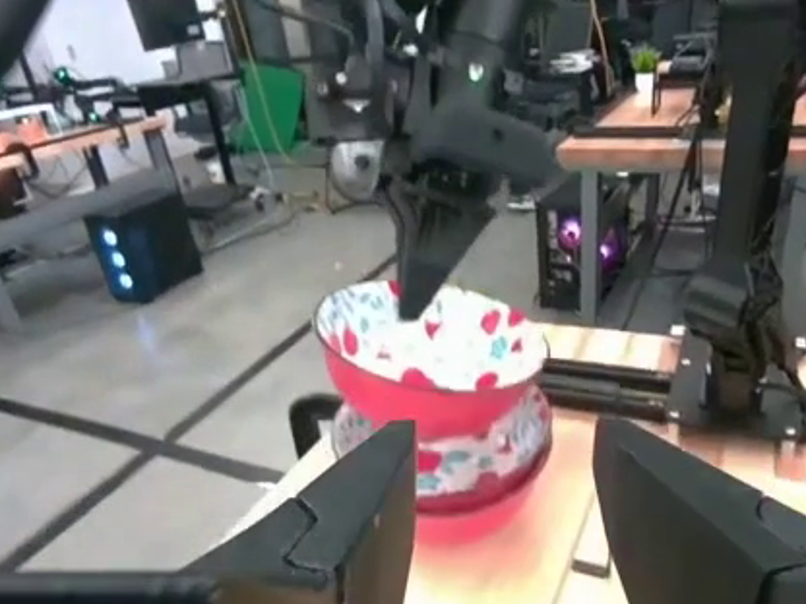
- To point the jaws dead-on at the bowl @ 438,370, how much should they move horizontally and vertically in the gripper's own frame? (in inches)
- 0.8 inches left, then 3.4 inches down
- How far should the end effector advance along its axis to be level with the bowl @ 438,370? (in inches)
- 9.5 inches
